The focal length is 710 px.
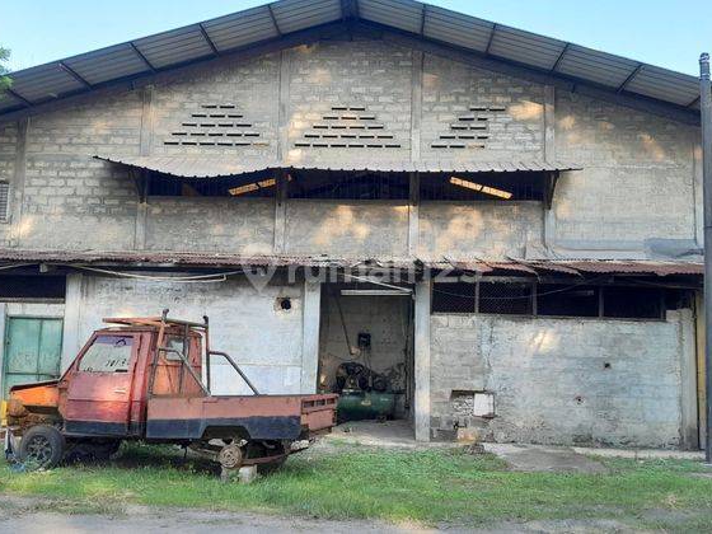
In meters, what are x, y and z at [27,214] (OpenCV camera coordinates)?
(-6.69, -1.07, 14.49)

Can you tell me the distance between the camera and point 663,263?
1306cm

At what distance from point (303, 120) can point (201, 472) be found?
7.79 metres

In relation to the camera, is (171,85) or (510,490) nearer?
(510,490)

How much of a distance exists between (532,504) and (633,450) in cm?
528

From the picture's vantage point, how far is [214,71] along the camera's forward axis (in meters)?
14.8

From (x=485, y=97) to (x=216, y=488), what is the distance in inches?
381

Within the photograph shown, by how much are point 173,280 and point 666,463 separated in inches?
353

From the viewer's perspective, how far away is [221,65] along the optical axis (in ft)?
48.5

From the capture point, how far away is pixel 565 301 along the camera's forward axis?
13386mm

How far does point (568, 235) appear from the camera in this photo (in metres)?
13.9

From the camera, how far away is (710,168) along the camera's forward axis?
11.1 meters

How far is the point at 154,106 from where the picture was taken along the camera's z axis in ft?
48.3

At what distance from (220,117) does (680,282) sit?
9544 mm

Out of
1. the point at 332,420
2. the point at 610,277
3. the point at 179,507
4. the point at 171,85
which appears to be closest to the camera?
the point at 179,507

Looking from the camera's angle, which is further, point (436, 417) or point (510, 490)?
point (436, 417)

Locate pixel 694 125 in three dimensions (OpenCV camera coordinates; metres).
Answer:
(6.75, -2.83, 14.08)

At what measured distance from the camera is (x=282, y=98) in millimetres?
14621

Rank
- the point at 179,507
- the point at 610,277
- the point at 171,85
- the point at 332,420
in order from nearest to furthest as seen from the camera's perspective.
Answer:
the point at 179,507
the point at 332,420
the point at 610,277
the point at 171,85

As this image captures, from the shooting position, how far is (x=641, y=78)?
43.8 feet

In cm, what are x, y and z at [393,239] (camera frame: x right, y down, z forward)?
(75, -54, 1407)

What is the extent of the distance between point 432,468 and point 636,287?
19.0 feet
